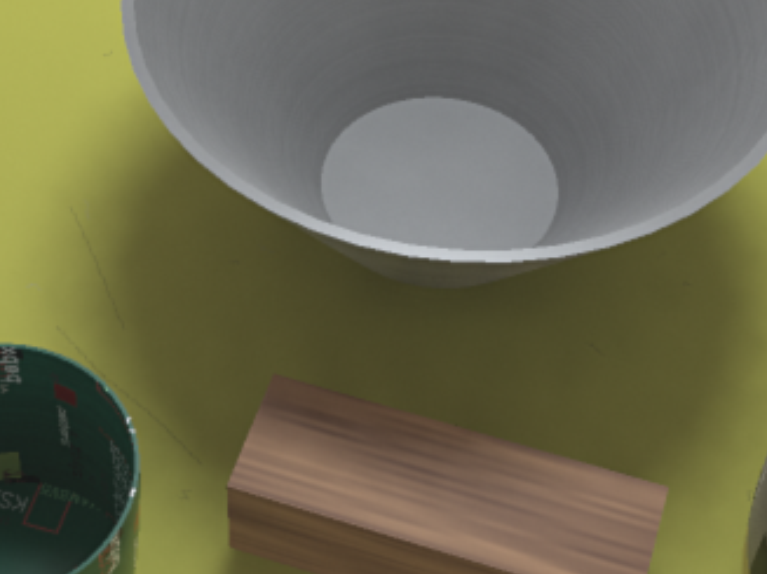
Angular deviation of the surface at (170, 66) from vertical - 33 degrees
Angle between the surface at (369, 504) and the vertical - 90 degrees
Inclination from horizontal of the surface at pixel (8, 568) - 0 degrees
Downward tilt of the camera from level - 53 degrees
